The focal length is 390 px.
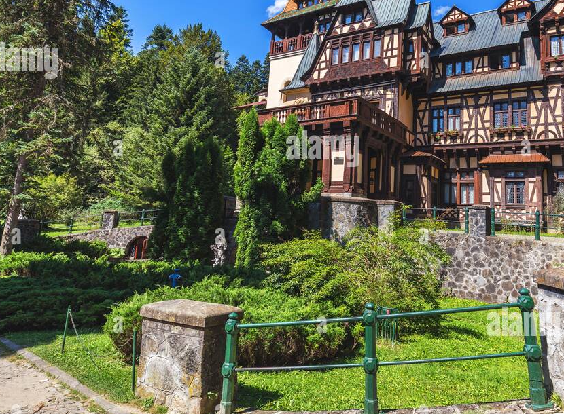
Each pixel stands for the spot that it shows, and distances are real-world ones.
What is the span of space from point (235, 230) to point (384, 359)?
9.60 m

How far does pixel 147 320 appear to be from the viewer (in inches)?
208

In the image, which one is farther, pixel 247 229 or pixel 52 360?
pixel 247 229

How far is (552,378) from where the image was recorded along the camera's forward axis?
3.93 meters

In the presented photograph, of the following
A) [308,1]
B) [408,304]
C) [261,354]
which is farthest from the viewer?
[308,1]

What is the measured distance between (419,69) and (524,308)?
66.9 ft

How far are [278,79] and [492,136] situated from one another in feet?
52.5

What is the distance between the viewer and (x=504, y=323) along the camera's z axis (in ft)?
36.0

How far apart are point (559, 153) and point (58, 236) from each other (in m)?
27.8

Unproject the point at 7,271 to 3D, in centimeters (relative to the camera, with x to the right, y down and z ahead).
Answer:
(-912, 210, 1436)

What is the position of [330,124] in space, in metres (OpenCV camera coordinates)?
(2.30, -3.82, 17.57)

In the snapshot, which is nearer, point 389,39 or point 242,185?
point 242,185

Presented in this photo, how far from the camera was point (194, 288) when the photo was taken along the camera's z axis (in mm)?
8931

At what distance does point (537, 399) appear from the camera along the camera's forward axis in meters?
3.81

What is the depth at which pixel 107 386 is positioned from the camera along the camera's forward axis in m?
6.25

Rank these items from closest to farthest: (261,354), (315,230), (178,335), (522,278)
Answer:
(178,335) < (261,354) < (522,278) < (315,230)

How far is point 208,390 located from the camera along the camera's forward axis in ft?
15.5

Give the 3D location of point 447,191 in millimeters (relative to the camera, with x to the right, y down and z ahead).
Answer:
(10153, -976, 22770)

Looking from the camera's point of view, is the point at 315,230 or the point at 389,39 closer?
the point at 315,230

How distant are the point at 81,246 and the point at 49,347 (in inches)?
516

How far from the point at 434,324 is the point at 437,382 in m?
3.76

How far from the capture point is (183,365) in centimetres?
485

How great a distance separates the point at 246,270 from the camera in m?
12.3
